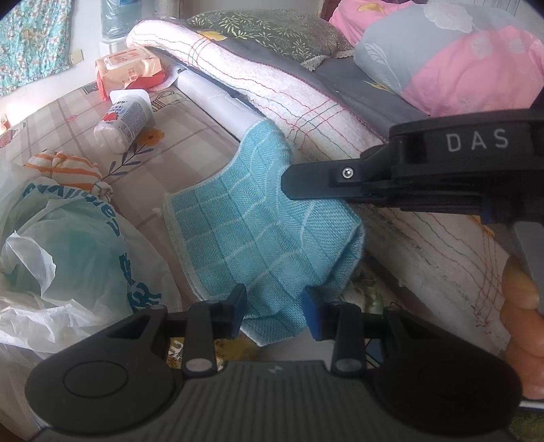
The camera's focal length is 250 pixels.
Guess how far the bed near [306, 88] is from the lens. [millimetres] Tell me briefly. The bed near [306, 88] sits 265 mm from the camera.
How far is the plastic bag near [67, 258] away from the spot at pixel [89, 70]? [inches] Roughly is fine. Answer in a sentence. The distance of the plastic bag near [67, 258] from the spot at pixel [89, 70] is about 72 in.
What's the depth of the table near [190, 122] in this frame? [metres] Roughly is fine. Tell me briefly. The depth of the table near [190, 122] is 0.30 m.
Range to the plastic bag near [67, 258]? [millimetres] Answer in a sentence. The plastic bag near [67, 258] appears at a camera distance of 103 mm.
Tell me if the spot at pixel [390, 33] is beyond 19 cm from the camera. yes
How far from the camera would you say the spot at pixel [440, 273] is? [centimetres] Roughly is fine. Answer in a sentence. Measured from the camera, the spot at pixel [440, 273] is 19 cm away.
